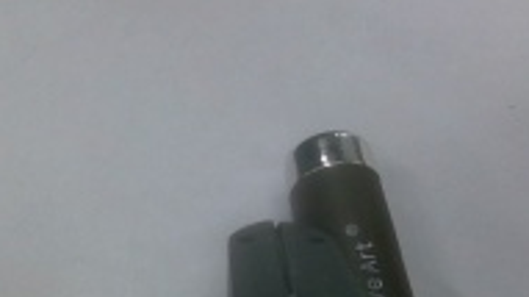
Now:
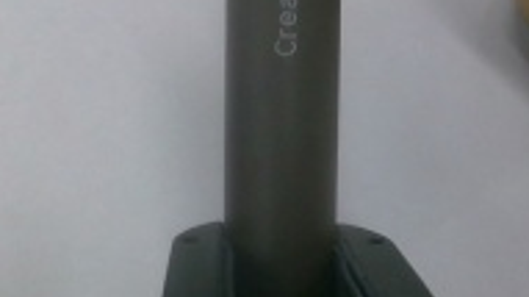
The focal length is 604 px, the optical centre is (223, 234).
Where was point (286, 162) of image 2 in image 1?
moved
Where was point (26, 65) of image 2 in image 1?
[14, 269]
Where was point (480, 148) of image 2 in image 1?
out of view
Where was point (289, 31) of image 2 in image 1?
moved
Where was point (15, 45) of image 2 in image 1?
out of view
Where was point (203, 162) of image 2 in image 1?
out of view
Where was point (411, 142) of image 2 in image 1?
out of view
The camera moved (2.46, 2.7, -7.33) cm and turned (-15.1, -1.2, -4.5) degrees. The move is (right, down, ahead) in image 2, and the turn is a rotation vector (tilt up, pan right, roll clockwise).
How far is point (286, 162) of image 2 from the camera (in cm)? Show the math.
Match in image 1: it moved, so can't triangulate
Depth ≈ 7.8 cm
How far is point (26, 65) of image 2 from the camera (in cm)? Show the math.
Match in image 1: (14, 269)
Lens distortion: small
With the camera's turn undone = (14, 269) rotated by (15.1, 1.2, 4.5) degrees = (28, 92)
Parallax in y = 92 - 65 = 27 px
Pixels from centre = 92 - 234 = -142 px
Depth = (focal length × move down - pixels from centre × move ahead) / parallax = (604 × 2.7 - (-142) × (-7.33)) / 27 = (1630.8 - 1040.86) / 27 = 589.94 / 27 = 21.8 cm
